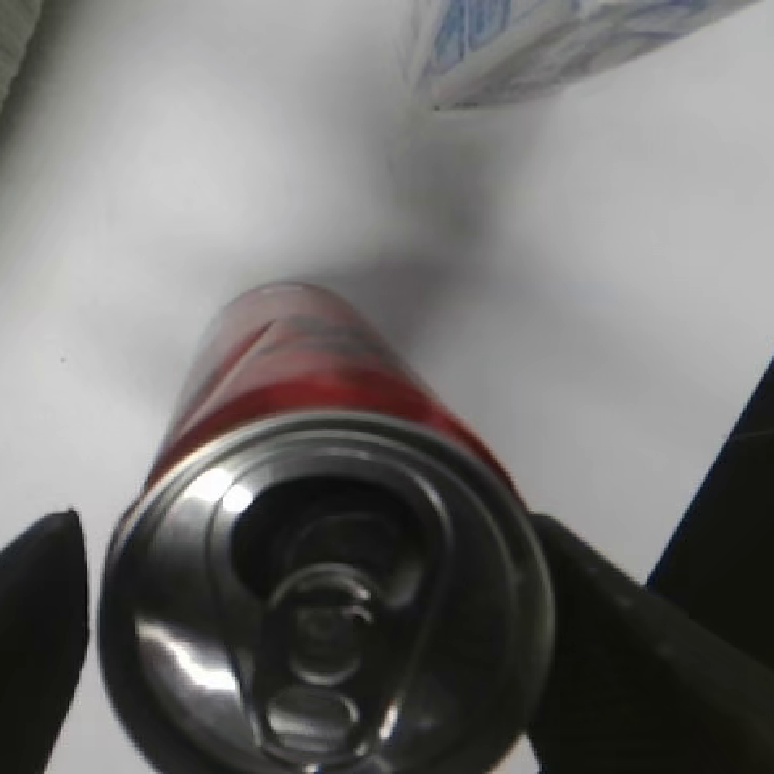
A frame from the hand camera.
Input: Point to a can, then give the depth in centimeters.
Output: <323, 581>, 9 centimetres
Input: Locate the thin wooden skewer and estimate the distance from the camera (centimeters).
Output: not in this picture
